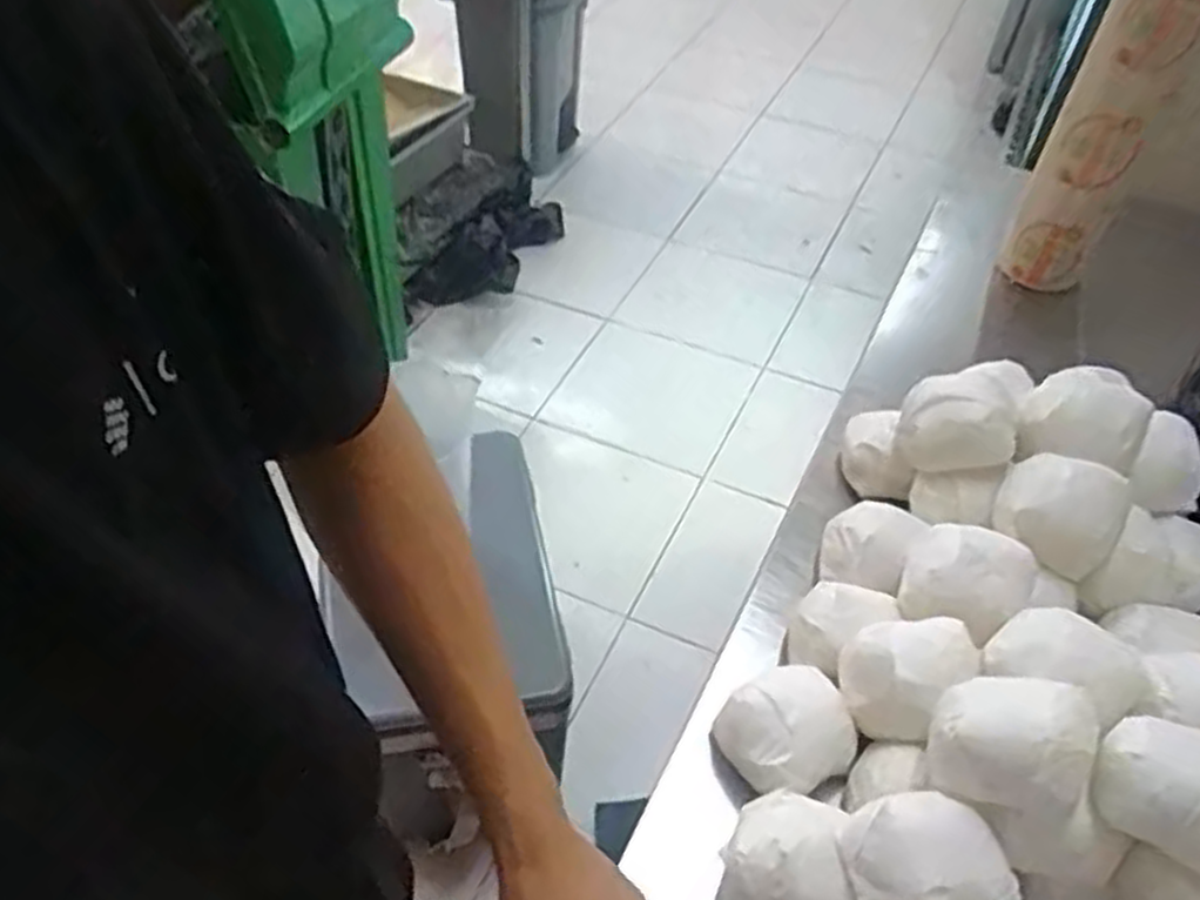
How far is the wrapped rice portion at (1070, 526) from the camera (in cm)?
66.9
